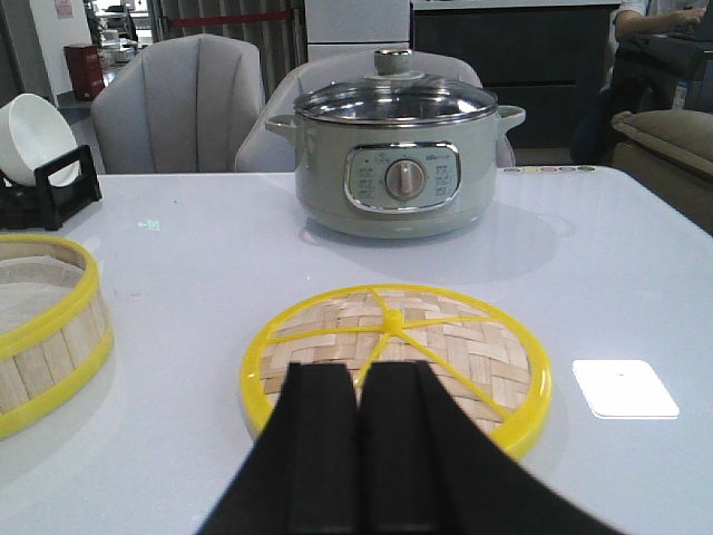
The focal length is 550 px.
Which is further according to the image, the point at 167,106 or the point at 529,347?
the point at 167,106

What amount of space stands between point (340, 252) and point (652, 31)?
1.881 m

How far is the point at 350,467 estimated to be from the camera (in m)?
0.084

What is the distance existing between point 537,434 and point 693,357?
6.69 inches

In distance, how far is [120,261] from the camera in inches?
23.76

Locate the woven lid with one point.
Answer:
(397, 354)

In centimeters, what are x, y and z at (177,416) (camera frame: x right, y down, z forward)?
(-12.0, 11.0, 37.8)

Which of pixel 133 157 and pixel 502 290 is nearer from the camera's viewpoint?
pixel 502 290

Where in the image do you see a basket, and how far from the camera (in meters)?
(47,329), 0.375 meters

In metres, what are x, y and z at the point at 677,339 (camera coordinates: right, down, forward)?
(0.260, 0.068, 0.444)

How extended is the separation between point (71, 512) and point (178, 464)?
0.199ft

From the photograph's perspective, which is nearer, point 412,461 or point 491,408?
point 412,461

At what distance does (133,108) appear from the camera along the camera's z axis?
1.481 metres

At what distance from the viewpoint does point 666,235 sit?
0.624 metres

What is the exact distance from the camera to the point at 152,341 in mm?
462

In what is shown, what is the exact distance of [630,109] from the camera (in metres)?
2.031

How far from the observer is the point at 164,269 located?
22.96 inches

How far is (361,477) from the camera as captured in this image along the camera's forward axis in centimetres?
8.3

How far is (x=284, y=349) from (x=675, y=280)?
38.5 centimetres
